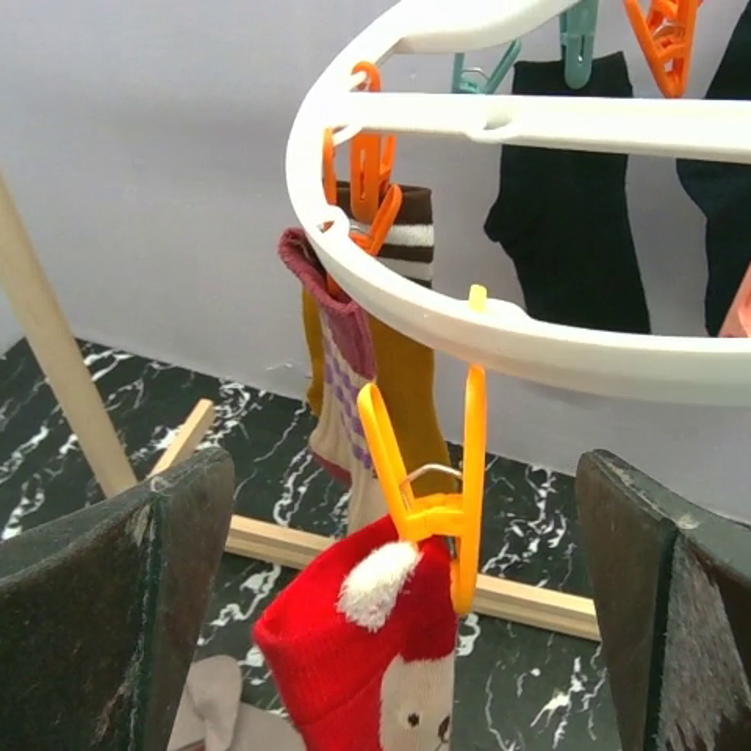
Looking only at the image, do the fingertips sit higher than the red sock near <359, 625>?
Yes.
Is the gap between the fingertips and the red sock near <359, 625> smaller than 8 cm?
Yes.
